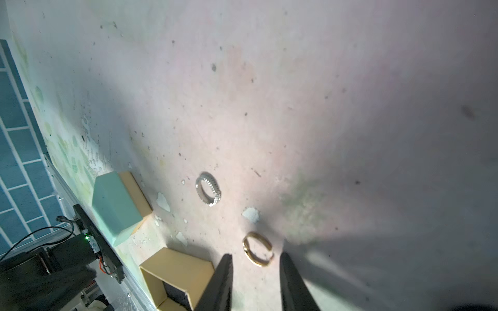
> To point my fingers straight at the tan box seen at x=172, y=267, up or down in my image?
Down.
